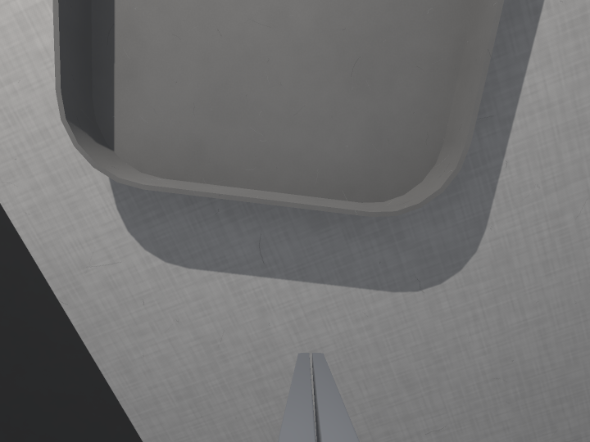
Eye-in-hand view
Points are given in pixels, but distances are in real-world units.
Q1. how far the point at x=295, y=153 from the point at x=234, y=84
A1. About 6.1 centimeters apart.

Q2. how far the point at x=384, y=102 from the point at x=239, y=290
A2. About 17.3 centimeters apart.

Q3. how far the point at x=49, y=208 from the point at x=424, y=90
A3. About 28.0 centimeters apart.

Q4. Which one is farther, camera-wise: the point at x=13, y=308 or the point at x=384, y=102?
A4. The point at x=13, y=308 sits farther back.

Q5. If I'm looking through this camera, how far away is the point at x=424, y=90?
A5. It's about 23.8 centimeters away.

Q6. How far into the scene is the point at x=234, y=84, counting from the camera?
A6. 23.8 centimeters or so.

Q7. How far does the point at x=49, y=208 lie from the point of view of this shot?
A7. Somewhere near 26.1 centimeters.

Q8. How far does the point at x=239, y=290 lie from the point of view of this shot?
A8. Roughly 27.5 centimeters from the viewpoint.

